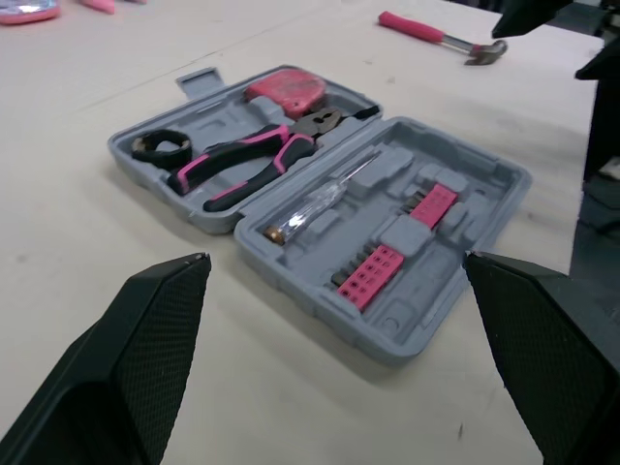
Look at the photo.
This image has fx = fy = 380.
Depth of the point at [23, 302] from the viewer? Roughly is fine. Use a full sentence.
Relative to the camera, the point at [23, 302] sits at a depth of 190 mm.

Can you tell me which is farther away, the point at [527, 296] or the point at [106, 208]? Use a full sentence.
Measured from the camera, the farther of the point at [527, 296] and the point at [106, 208] is the point at [106, 208].

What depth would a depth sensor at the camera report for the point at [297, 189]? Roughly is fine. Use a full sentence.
The image puts the point at [297, 189] at a depth of 246 mm.

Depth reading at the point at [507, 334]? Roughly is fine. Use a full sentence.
The camera is separated from the point at [507, 334] by 82 mm.

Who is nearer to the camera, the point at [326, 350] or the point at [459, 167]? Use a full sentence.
Between the point at [326, 350] and the point at [459, 167], the one closer to the camera is the point at [326, 350].

